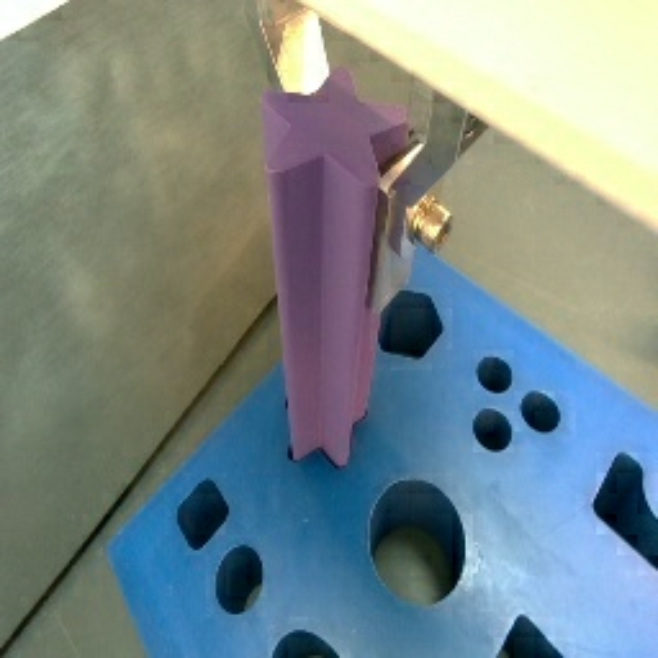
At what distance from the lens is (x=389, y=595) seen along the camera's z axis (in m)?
0.180

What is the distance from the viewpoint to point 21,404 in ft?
0.757

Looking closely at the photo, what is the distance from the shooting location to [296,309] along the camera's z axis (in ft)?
0.480

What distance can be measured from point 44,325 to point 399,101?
0.351 meters

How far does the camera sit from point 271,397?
0.241 meters

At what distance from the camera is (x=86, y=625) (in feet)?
0.750

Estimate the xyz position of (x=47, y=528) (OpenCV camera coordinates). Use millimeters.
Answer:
(-162, 87, 236)

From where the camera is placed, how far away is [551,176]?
37.0cm

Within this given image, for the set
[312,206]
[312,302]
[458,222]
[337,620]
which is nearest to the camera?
[312,206]

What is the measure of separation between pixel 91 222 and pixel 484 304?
25.4 centimetres

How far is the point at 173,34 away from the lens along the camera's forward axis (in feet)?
0.969

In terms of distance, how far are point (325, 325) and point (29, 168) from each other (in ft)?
0.696

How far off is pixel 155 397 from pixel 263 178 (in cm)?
15.2

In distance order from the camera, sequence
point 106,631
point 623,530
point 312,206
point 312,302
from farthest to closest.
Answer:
point 106,631 → point 623,530 → point 312,302 → point 312,206

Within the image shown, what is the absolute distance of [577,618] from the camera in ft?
0.519

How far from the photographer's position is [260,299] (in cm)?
32.0

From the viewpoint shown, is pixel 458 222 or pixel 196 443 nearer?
pixel 196 443

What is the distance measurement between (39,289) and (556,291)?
0.354 meters

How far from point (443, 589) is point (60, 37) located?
0.339 metres

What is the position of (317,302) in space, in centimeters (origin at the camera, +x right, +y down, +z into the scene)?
(-0.1, -0.8, 14.7)

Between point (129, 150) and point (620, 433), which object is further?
point (129, 150)

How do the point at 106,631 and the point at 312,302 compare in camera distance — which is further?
the point at 106,631

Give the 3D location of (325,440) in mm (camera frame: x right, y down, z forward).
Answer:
(2, 42, 207)
